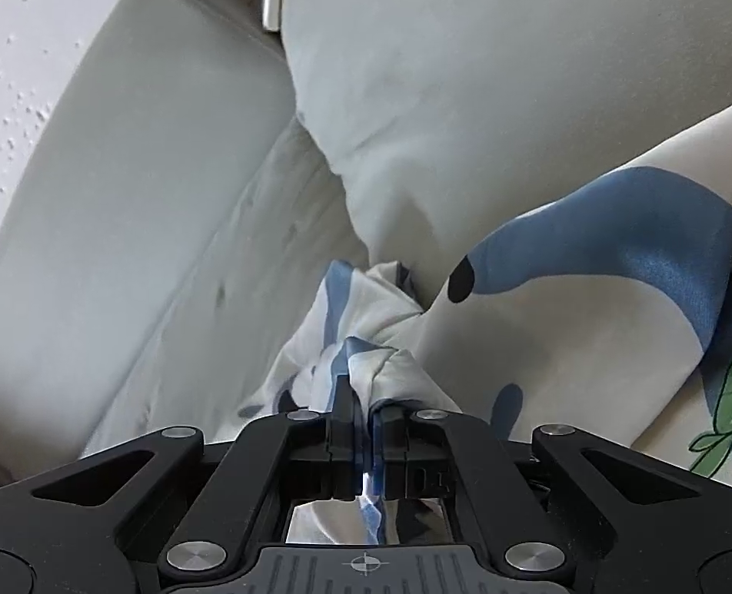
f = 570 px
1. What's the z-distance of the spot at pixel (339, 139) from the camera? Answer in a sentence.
The spot at pixel (339, 139) is at a depth of 15.2 inches.
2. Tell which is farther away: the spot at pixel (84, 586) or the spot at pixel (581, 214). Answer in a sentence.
Seen from the camera, of the spot at pixel (84, 586) and the spot at pixel (581, 214) the further one is the spot at pixel (581, 214).
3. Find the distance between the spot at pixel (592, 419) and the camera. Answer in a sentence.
The depth of the spot at pixel (592, 419) is 5.2 inches.
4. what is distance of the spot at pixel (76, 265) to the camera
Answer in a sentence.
The z-distance from the camera to the spot at pixel (76, 265) is 26.3 inches.
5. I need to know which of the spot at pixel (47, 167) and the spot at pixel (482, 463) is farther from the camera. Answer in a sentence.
From the camera's viewpoint, the farther of the spot at pixel (47, 167) and the spot at pixel (482, 463) is the spot at pixel (47, 167).
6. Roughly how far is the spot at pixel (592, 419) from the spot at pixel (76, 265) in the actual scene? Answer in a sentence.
The Euclidean distance from the spot at pixel (592, 419) to the spot at pixel (76, 265) measures 27.0 inches.
